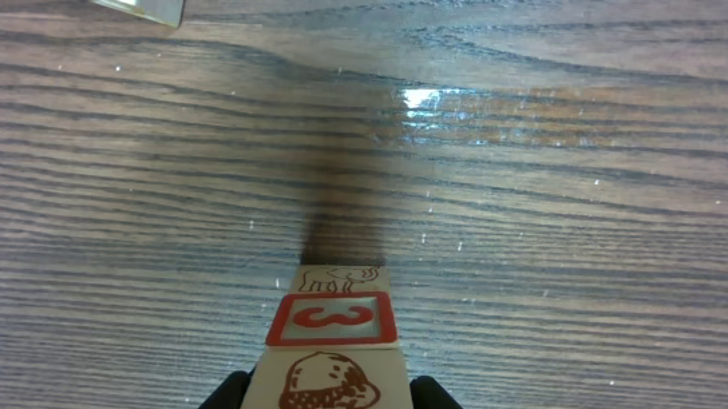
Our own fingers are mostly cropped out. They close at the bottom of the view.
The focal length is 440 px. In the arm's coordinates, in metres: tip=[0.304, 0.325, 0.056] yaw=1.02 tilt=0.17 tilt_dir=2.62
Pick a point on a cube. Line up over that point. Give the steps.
Cube: at (328, 405)
Spot straight below the gripper: (345, 292)
Error right in the image ≈ -0.002 m
Error up in the image ≈ 0.011 m, after correcting for the viewing angle (in raw pixels, the point is below the landing spot)
Image right, in the arm's axes = (cos(yaw), sin(yaw)) = (cos(1.02), sin(1.02)) = (0.523, 0.852)
Image up, in the arm's axes = (-sin(yaw), cos(yaw)) = (-0.852, 0.523)
Move = error right * image right + error up * image up = -0.002 * (0.523, 0.852) + 0.011 * (-0.852, 0.523) = (-0.010, 0.004) m
Target = tip + move = (0.304, 0.325) + (-0.010, 0.004) = (0.294, 0.329) m
Length of the move = sqrt((-0.010)^2 + 0.004^2) = 0.011 m
Lined up before moving (within 0.02 m)? 0.011 < 0.02, so yes
